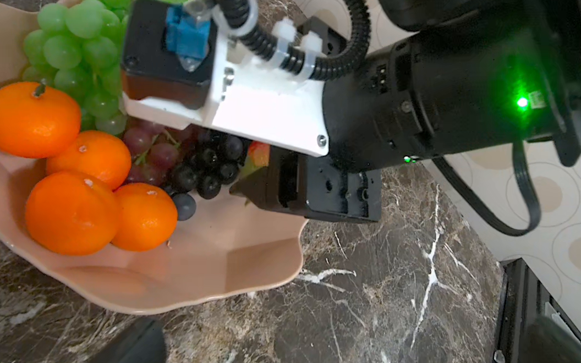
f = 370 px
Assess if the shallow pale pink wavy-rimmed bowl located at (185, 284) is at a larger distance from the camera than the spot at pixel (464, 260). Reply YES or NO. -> NO.
